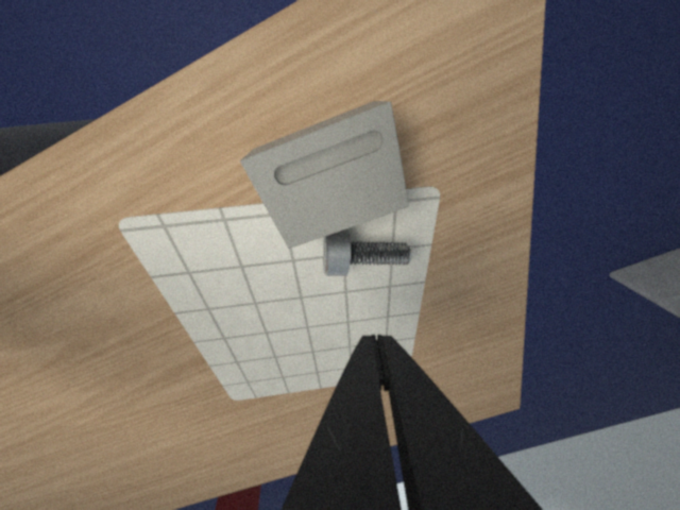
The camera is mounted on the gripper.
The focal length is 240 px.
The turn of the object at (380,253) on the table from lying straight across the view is 5°.
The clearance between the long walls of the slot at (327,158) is 1.1 centimetres.
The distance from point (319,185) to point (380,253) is 7.7 centimetres.
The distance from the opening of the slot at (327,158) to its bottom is 0.4 centimetres.
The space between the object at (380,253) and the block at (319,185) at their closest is 0.8 centimetres.
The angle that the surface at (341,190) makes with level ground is 0°.
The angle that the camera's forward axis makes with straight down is 34°.
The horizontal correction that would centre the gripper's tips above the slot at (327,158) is 6.6 centimetres.
